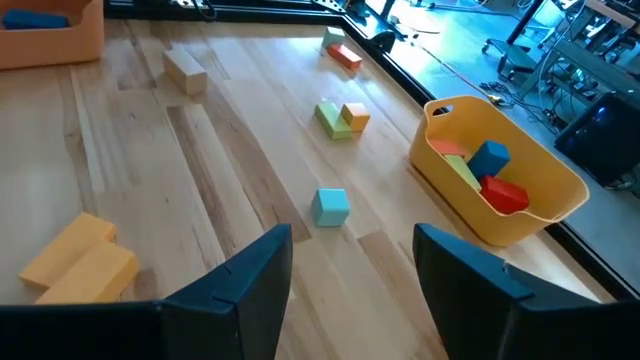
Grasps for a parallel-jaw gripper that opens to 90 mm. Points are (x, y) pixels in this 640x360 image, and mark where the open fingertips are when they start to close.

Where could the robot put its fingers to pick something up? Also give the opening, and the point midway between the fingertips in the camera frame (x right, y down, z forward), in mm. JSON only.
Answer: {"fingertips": [[163, 89], [206, 67]], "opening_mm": 79, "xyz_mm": [-186, -136, 430]}

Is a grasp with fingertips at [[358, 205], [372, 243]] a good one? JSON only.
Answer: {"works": false, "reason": "misses"}

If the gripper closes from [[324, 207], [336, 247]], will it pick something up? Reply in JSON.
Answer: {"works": false, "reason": "finger_hits_object"}

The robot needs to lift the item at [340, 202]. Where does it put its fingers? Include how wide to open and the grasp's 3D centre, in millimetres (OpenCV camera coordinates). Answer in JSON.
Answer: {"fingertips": [[300, 220], [357, 223]], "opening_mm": 63, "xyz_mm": [4, 43, 341]}

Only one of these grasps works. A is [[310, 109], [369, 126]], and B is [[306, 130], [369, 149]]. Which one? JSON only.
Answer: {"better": "A", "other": "slips"}

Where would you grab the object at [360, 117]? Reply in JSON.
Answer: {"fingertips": [[312, 104], [367, 132]]}

